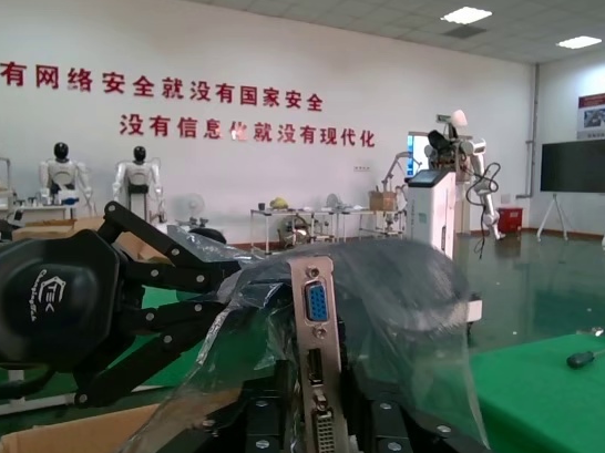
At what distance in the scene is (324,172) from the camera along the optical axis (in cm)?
773.2

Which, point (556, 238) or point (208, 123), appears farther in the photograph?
point (556, 238)

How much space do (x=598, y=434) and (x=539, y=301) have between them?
3888mm

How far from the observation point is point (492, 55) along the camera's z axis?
878.2 centimetres

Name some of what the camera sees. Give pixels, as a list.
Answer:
- bagged graphics card (317, 354)

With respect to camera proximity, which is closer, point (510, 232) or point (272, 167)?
point (272, 167)

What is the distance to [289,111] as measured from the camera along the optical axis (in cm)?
737.2

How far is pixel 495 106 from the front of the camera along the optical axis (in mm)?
9150

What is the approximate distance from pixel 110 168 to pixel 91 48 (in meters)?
1.737

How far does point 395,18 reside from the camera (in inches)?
275.26

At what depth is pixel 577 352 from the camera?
110.3 cm

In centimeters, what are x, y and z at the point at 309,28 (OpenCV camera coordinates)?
(12.2, -342.1, 736.2)

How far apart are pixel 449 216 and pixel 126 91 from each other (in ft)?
17.036

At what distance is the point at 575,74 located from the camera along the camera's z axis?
855.0 centimetres

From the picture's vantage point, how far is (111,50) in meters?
6.148

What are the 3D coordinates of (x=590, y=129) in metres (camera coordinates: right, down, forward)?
(5.532, -1.880, 8.329)

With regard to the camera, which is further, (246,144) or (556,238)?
(556,238)

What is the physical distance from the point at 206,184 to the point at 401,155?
349.2cm
